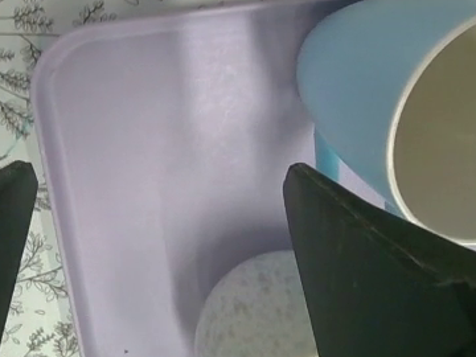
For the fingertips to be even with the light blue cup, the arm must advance 2.5 cm.
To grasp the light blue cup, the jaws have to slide right.
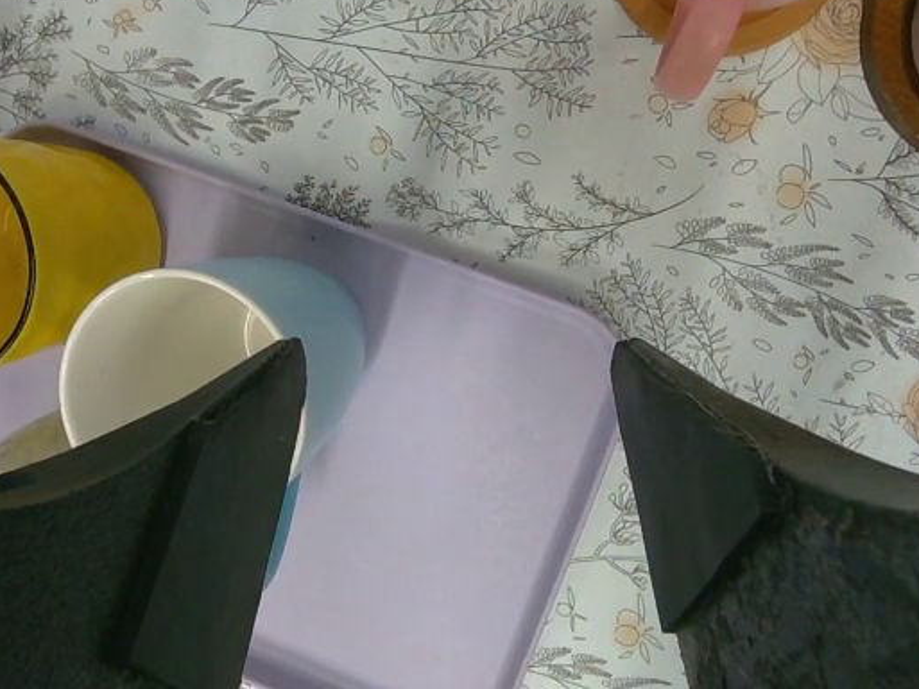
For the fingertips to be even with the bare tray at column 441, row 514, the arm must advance 3.5 cm.
